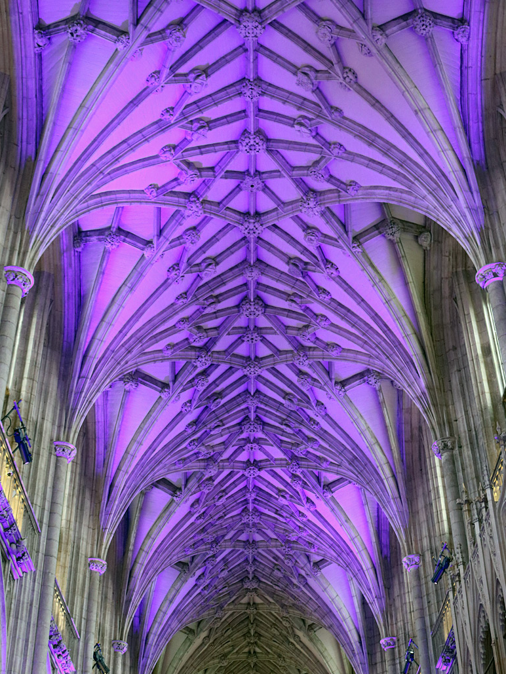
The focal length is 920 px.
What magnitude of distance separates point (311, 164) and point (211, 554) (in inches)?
835

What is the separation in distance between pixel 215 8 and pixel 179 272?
7.68 metres

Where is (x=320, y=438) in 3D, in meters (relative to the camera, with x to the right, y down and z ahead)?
(2.27, 3.40, 30.69)

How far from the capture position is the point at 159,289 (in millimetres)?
25176

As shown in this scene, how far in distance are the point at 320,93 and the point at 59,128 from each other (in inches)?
233

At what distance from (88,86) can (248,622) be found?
1305 inches

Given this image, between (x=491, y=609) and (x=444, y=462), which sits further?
(x=444, y=462)

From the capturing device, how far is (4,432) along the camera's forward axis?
59.6 ft

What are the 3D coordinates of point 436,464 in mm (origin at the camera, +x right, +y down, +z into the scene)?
(5241, 3625, 26159)

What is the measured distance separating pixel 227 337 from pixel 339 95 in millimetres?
9754

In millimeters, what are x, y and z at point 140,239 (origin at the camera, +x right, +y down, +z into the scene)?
(-2914, -2531, 23808)

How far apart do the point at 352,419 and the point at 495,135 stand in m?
12.0

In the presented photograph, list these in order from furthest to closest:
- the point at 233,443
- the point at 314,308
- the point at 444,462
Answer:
the point at 233,443, the point at 314,308, the point at 444,462

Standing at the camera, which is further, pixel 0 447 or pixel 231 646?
pixel 231 646

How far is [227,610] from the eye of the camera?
145 ft

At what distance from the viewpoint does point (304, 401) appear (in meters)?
30.1

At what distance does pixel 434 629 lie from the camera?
80.5 ft

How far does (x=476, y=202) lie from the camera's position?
753 inches

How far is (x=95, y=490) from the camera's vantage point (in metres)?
27.7

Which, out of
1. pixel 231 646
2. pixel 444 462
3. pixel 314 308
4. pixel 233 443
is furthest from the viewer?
pixel 231 646

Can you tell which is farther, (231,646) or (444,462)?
(231,646)

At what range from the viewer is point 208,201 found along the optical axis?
23.8 m

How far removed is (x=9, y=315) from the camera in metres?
17.1
